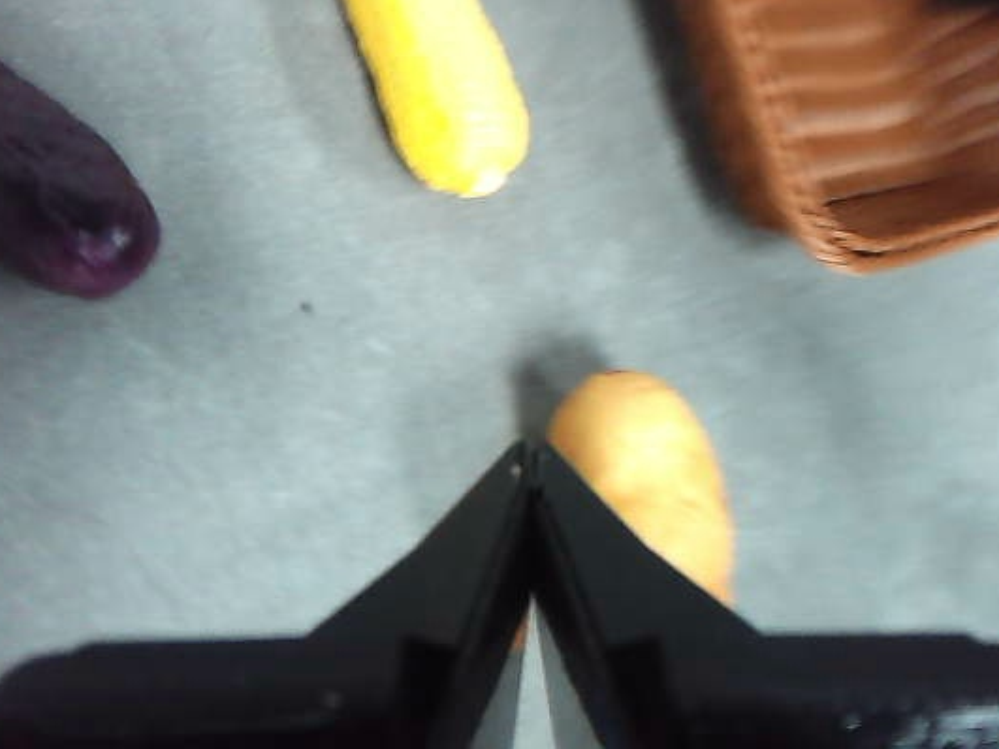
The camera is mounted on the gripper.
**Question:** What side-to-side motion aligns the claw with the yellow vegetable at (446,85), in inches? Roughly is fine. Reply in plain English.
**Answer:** The off-center distance of the yellow vegetable at (446,85) from the gripper centerline is 1 inch left.

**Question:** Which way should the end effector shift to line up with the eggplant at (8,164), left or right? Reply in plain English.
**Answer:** The side of the gripper that the eggplant at (8,164) is on is the left.

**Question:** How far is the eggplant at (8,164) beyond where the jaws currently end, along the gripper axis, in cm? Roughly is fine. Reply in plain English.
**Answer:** The fingertips would draw even with the eggplant at (8,164) after a forward move of 10 centimeters.

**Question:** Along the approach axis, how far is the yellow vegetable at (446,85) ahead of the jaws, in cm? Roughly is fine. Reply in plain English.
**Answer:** Looking down the gripper's axis, the fingertips are behind the yellow vegetable at (446,85) by 18 centimeters.

